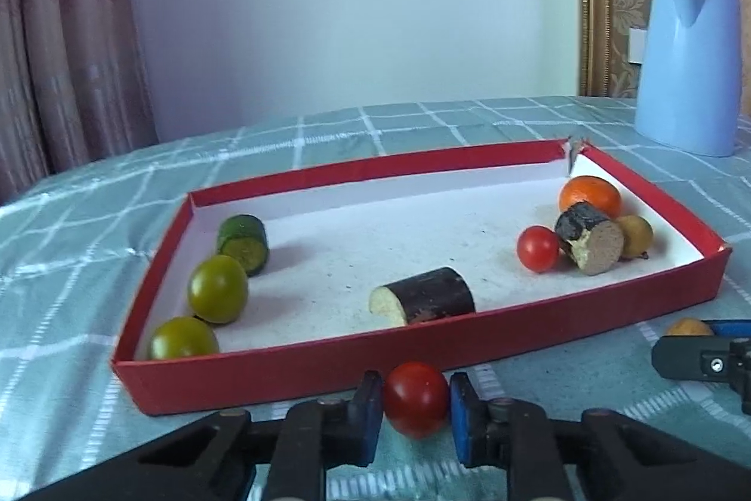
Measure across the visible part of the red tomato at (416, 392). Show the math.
Actual size ≈ 2.6 cm
Edges: (416, 362), (416, 438)
Size in the image = 438 - 362 = 76 px
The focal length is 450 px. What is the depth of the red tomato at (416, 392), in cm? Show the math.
Depth = focal length × actual size / size in the image = 450 × 2.6 / 76 = 15.4 cm
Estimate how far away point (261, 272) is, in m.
0.260
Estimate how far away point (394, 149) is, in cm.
45.0
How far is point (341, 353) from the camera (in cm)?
16.9
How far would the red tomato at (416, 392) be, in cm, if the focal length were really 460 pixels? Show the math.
Depth = focal length × actual size / size in the image = 460 × 2.6 / 76 = 15.7 cm
